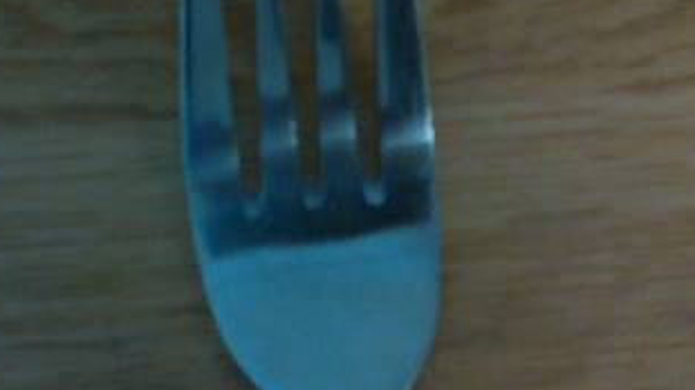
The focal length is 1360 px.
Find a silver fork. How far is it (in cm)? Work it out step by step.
Location: (321, 272)
Edges: (204, 277), (439, 261)
Apparent size = √((439 - 204)² + (277 - 261)²) = 236 px
Real size ≈ 2.5 cm
Distance from the camera = focal length × real size / apparent size = 1360 × 2.5 / 236 = 14.4 cm
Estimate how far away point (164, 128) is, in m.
0.150
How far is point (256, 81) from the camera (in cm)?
15.0
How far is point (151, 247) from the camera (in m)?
0.148
